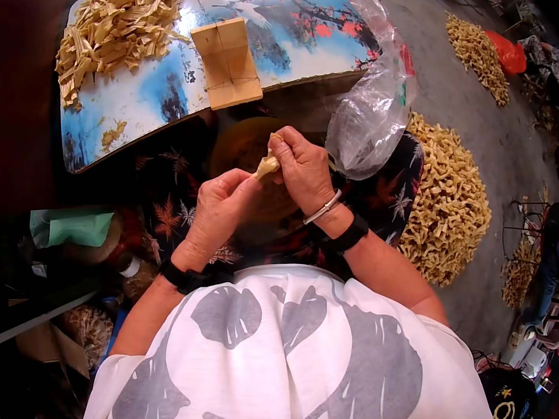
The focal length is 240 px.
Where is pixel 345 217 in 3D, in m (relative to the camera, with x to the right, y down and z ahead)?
(0.085, 0.009, 0.301)

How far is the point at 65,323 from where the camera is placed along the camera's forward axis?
41.7cm

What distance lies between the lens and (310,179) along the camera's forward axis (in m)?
0.293

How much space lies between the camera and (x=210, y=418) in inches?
4.33

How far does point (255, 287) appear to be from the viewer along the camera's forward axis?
263 mm

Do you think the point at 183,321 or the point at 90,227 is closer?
the point at 183,321

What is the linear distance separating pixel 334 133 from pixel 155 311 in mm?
364

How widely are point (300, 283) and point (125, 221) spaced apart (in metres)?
0.693

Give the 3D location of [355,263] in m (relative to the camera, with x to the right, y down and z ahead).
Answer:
(0.105, 0.070, 0.309)

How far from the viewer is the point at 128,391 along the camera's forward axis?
146 mm

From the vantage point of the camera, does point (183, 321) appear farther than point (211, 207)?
No

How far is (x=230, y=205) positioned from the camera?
0.299 m

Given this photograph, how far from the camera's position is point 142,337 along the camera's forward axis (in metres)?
0.239

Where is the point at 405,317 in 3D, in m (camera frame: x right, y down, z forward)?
(0.137, 0.108, 0.210)

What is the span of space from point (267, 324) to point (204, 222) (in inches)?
5.79

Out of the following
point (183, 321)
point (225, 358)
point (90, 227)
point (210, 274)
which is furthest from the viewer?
point (90, 227)

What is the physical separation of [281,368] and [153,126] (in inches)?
13.56

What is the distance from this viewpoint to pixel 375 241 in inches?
11.82

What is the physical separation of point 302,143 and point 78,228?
637 millimetres

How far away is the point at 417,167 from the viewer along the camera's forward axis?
0.390 m

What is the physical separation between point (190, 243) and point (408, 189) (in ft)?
1.216

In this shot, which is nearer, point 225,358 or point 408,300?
point 225,358

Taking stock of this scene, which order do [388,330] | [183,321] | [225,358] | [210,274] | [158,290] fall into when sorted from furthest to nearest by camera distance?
[210,274] → [158,290] → [183,321] → [388,330] → [225,358]
